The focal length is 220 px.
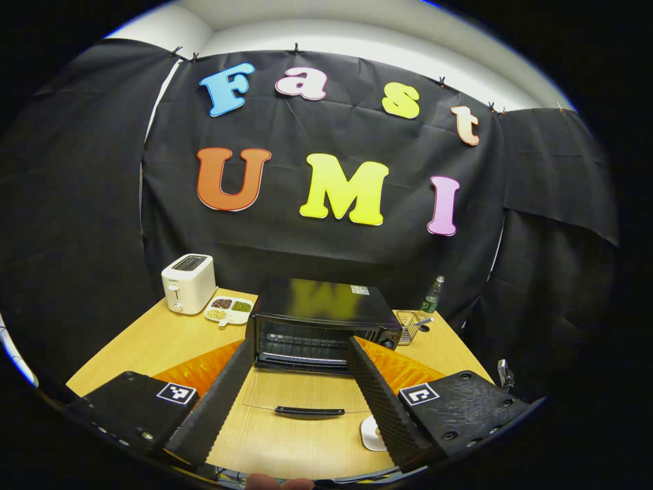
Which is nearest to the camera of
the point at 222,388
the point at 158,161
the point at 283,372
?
the point at 222,388

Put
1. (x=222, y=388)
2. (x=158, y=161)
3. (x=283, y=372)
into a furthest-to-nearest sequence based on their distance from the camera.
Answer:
1. (x=158, y=161)
2. (x=283, y=372)
3. (x=222, y=388)

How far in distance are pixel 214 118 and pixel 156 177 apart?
363 mm

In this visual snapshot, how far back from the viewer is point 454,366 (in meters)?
0.47

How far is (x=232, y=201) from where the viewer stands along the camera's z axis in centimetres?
76.1

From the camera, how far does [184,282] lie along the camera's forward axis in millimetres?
501

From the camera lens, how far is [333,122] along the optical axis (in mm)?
737

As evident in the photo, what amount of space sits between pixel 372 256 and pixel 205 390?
85.3cm

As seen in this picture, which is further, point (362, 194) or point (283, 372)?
point (362, 194)

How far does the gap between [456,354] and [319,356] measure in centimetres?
46.2

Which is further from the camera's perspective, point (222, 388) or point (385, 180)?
point (385, 180)

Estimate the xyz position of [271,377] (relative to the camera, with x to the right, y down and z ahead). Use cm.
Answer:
(-11.9, 34.5, 39.9)

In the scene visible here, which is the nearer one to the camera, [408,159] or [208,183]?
[208,183]

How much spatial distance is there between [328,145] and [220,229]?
566 mm

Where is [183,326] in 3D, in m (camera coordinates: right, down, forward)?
(-0.402, 0.265, 0.481)

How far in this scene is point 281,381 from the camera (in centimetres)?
39.4

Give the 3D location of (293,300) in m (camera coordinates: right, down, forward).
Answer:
(-0.072, 0.139, 0.462)

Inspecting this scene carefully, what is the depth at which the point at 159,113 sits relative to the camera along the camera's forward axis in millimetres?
546

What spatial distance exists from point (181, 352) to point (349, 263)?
69.8 centimetres

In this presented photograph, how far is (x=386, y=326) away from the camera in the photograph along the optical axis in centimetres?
40.6

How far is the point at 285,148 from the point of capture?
74.3cm

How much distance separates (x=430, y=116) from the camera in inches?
29.87

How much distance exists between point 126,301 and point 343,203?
1044 mm
